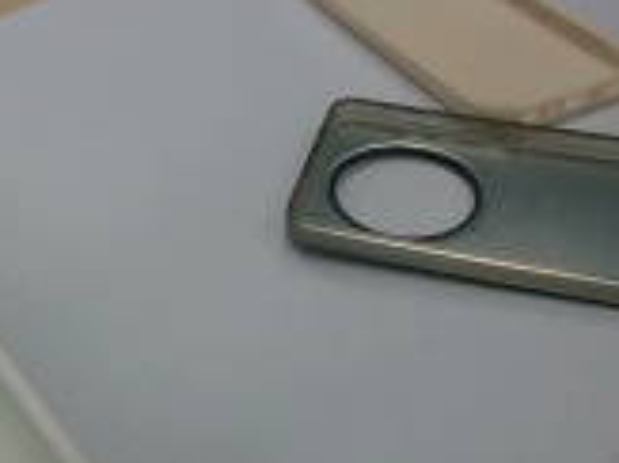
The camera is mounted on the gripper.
Operator: What's the depth to the beige case at (468, 24)?
a. 191 mm
b. 403 mm
c. 90 mm
d. 851 mm
Robot: b
Operator: Need to know if point (271, 146) is further from the camera than point (434, 305).
a. Yes
b. No
Robot: a
Operator: Compute the depth of point (613, 294) in camera coordinates.
a. 266 mm
b. 174 mm
c. 74 mm
d. 114 mm
Robot: a
Operator: How far back from the lens is point (244, 210)?
a. 301 mm
b. 466 mm
c. 721 mm
d. 194 mm
Robot: a
Operator: What is the depth value of point (408, 39)?
a. 850 mm
b. 393 mm
c. 84 mm
d. 182 mm
Robot: b
Operator: i need the depth for point (571, 286)
a. 268 mm
b. 580 mm
Robot: a
Operator: Report the depth value at point (5, 66).
a. 1150 mm
b. 384 mm
c. 798 mm
d. 554 mm
Robot: b
